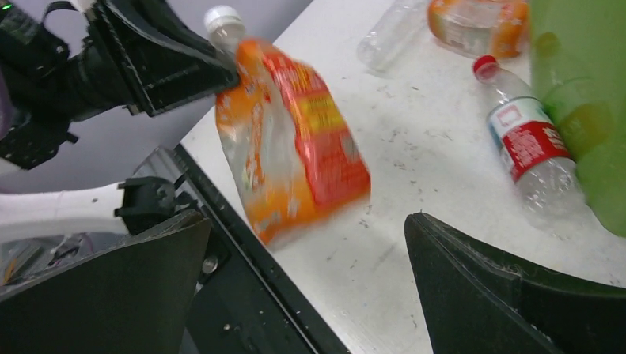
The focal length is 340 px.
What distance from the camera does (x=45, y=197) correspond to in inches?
19.03

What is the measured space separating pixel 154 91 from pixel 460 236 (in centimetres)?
26.4

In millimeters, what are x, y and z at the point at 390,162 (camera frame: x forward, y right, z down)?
(505, 114, -22)

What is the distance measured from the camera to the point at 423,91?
21.07 inches

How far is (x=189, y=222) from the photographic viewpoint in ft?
0.426

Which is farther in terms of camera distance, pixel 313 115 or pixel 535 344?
pixel 313 115

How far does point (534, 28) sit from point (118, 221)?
1.871 feet

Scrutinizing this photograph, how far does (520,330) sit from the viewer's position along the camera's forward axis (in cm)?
7.0

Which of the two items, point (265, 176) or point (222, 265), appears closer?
point (265, 176)

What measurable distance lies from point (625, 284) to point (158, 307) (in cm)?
41.5

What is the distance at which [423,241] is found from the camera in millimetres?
129

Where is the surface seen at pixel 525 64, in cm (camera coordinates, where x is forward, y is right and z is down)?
(47.7, 29.9, -15.8)

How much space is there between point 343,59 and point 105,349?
643 mm

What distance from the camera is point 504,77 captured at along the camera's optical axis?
1.402ft

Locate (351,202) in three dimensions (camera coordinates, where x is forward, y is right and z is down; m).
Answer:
(0.223, 0.025, 0.017)

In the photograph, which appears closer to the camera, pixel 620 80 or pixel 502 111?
pixel 620 80

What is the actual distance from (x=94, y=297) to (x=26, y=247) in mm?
1035

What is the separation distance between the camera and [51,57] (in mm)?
293

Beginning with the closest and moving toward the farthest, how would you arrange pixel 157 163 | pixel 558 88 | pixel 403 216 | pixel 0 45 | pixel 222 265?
pixel 0 45
pixel 558 88
pixel 403 216
pixel 222 265
pixel 157 163

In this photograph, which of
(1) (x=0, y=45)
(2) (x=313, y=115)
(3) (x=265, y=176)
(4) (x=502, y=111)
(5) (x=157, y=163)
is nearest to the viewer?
(2) (x=313, y=115)

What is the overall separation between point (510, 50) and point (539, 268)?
49.1 cm

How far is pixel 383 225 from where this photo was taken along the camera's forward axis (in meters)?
0.464

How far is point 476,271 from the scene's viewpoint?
8.9 centimetres
